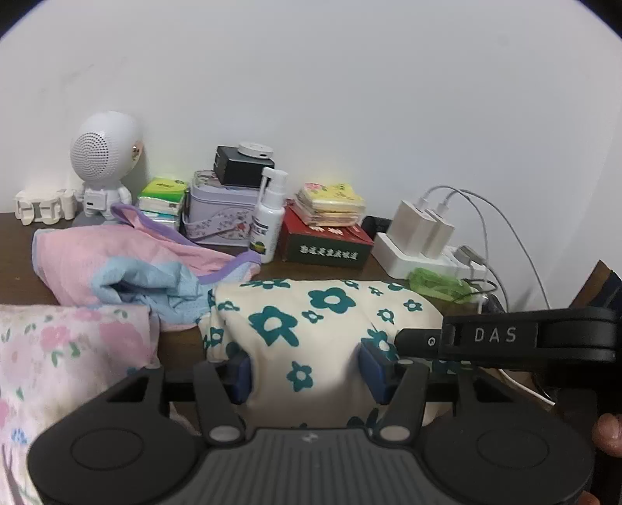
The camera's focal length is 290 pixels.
How far should the jaws open to grab the spray bottle?
2.7cm
How far away does the spray bottle sit from the point where this was shot?
25.8cm
